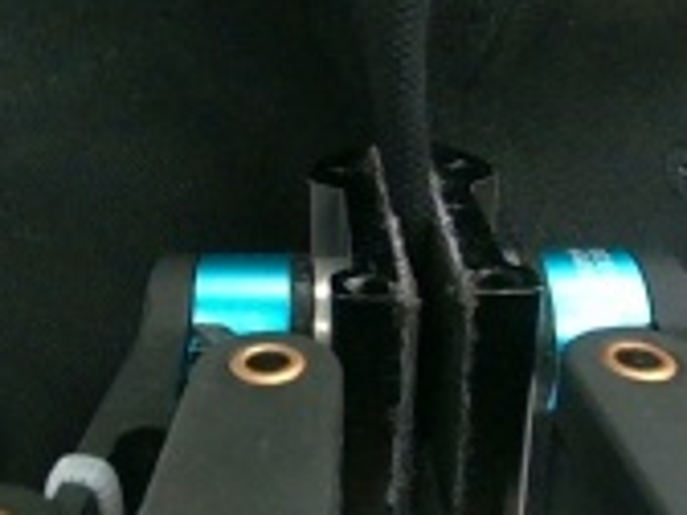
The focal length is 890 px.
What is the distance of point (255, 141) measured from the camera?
0.135 meters

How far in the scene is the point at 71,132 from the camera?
0.457ft

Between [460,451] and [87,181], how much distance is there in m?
0.078

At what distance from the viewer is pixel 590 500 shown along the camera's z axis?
0.233 ft

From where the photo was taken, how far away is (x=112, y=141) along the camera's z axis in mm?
138

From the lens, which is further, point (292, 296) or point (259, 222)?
point (259, 222)

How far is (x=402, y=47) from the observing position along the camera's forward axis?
0.340 feet

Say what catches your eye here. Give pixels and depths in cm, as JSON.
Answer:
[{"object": "black cap", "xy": [112, 6], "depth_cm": 13.8}]

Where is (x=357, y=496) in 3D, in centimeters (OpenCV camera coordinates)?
(0.1, 2.4, 9.1)

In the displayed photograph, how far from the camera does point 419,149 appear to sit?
0.337ft

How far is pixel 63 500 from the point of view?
62 mm

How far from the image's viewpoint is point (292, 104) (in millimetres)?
133

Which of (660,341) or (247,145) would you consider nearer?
(660,341)

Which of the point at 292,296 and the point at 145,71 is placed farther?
the point at 145,71

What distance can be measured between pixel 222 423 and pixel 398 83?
2.11 inches

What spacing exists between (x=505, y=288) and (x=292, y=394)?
0.025m

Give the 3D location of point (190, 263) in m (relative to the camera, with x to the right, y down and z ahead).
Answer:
(-0.016, 0.001, 0.090)

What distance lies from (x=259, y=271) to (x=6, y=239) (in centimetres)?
7.1
